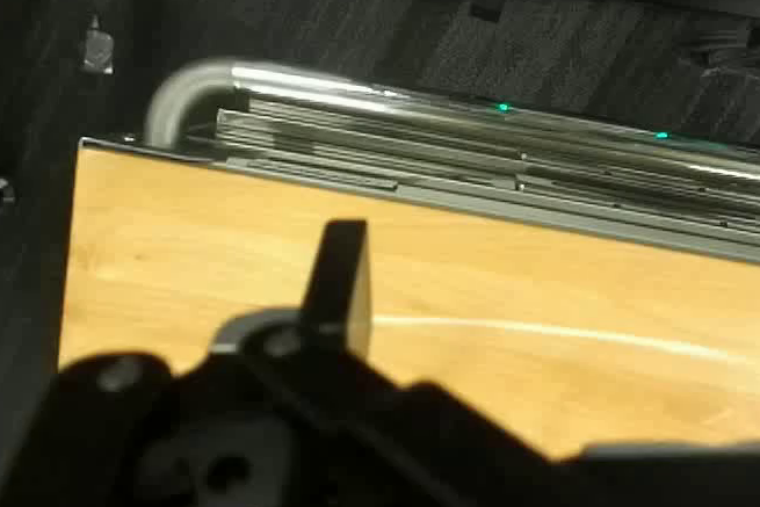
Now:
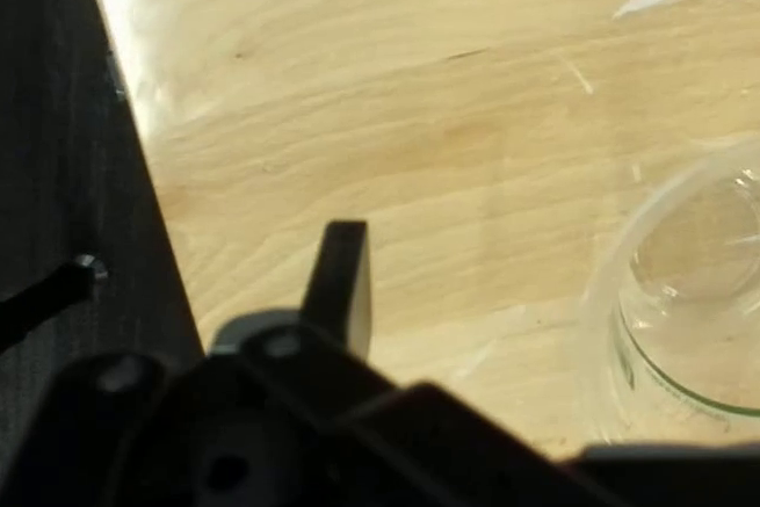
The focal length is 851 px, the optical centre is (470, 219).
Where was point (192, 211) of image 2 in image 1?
[82, 323]
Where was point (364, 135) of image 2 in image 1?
[191, 323]
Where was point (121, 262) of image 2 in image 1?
[29, 195]
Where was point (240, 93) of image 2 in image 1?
[134, 275]
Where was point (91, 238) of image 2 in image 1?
[12, 167]
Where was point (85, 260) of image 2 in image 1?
out of view
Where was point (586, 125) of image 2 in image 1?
hidden
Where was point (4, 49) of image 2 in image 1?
out of view
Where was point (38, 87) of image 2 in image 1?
[20, 29]
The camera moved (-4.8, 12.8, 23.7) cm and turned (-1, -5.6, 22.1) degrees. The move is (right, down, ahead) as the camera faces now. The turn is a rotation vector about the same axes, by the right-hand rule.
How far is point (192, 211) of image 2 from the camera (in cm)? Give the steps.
In image 1: (82, 323)
Lens distortion: small
Corrected for the turn = (82, 323) rotated by (1, 5.6, -22.1) degrees = (239, 422)
Shift in y = 422 − 211 = 211 px
Pixels from centre = 422 − 219 = 203 px
Depth = (focal length × move down − pixels from centre × move ahead) ÷ shift = (851 × 12.8 − 203 × 23.7) ÷ 211 = (10892.8 − 4811.1) ÷ 211 = 6081.7 ÷ 211 = 28.8 cm
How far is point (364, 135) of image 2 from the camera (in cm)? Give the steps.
In image 1: (191, 323)
Lens distortion: small
Corrected for the turn = (191, 323) rotated by (1, 5.6, -22.1) degrees = (334, 385)
Shift in y = 385 − 135 = 250 px
Pixels from centre = 385 − 219 = 166 px
Depth = (focal length × move down − pixels from centre × move ahead) ÷ shift = (851 × 12.8 − 166 × 23.7) ÷ 250 = (10892.8 − 3934.2) ÷ 250 = 6958.6 ÷ 250 = 27.8 cm
